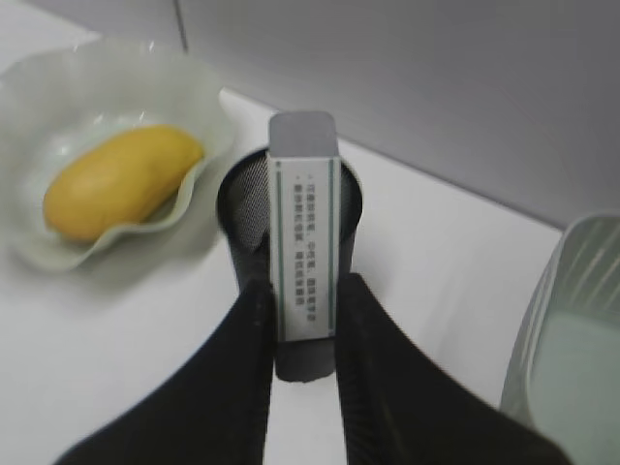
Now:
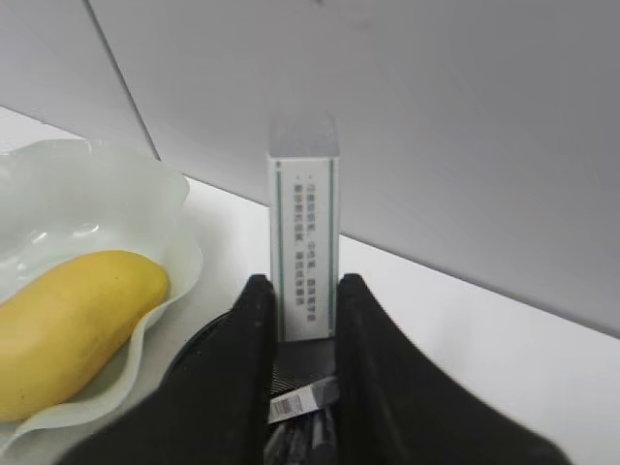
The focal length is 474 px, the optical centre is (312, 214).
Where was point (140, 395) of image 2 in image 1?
[184, 228]
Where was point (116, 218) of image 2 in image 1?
[159, 108]
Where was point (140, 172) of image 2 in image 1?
[183, 71]
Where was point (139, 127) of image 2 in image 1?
[179, 37]
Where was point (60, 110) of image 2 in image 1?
[108, 20]
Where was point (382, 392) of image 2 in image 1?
on the gripper
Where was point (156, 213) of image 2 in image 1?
[194, 104]
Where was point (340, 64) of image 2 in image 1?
out of view
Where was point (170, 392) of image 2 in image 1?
on the gripper
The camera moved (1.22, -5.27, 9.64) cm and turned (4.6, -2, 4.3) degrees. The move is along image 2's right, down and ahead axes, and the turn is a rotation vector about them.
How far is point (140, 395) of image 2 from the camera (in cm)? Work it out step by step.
In image 1: (184, 228)
Lens distortion: small
With the camera's turn undone = (184, 228) rotated by (-4.6, 2, -4.3) degrees = (204, 275)
Disparity in y = 275 − 395 = -120 px
Pixels from centre = 275 − 214 = 61 px
Depth = (focal length × move down − pixels from centre × move ahead) ÷ disparity = (474 × (-5.27) − 61 × 9.64) ÷ (-120) = (-2497.98 − 588.04) ÷ (-120) = -3086.02 ÷ (-120) = 25.7 cm
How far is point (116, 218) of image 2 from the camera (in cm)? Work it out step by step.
In image 1: (159, 108)
Lens distortion: small
With the camera's turn undone = (159, 108) rotated by (-4.6, 2, -4.3) degrees = (173, 159)
Disparity in y = 159 − 218 = -59 px
Pixels from centre = 159 − 214 = -55 px
Depth = (focal length × move down − pixels from centre × move ahead) ÷ disparity = (474 × (-5.27) − (-55) × 9.64) ÷ (-59) = (-2497.98 − (-530.2)) ÷ (-59) = -1967.78 ÷ (-59) = 33.4 cm
